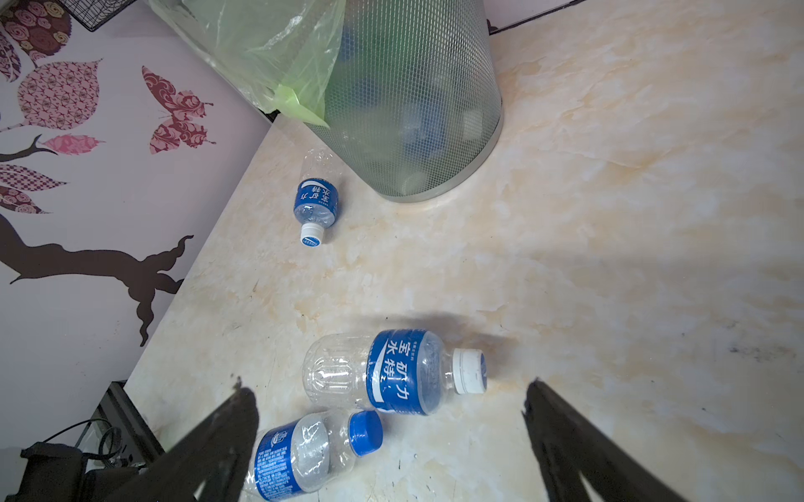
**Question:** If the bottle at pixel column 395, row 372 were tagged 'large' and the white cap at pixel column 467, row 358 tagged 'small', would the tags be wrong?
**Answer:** No

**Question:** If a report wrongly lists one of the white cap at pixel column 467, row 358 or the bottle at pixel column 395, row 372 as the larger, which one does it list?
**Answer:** The white cap

